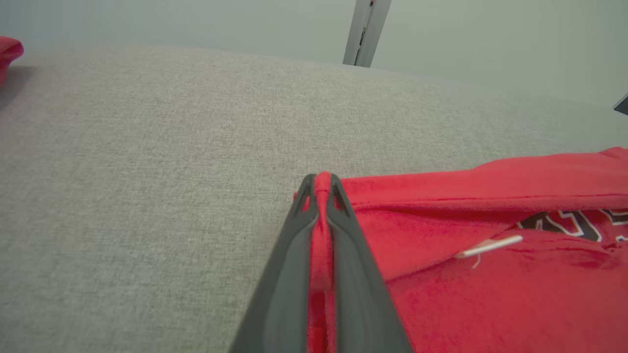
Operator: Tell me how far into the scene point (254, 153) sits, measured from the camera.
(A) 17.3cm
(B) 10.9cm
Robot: A
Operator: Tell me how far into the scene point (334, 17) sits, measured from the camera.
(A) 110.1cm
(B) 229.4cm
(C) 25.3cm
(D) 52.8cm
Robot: D
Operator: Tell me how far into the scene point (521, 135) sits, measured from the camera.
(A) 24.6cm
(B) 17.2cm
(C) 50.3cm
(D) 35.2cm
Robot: A
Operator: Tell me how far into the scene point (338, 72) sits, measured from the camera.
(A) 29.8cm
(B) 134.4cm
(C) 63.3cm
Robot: A
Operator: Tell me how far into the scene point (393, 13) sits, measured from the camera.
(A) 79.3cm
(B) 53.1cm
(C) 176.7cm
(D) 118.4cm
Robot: B
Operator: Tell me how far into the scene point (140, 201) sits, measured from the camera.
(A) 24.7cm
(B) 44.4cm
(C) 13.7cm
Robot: C
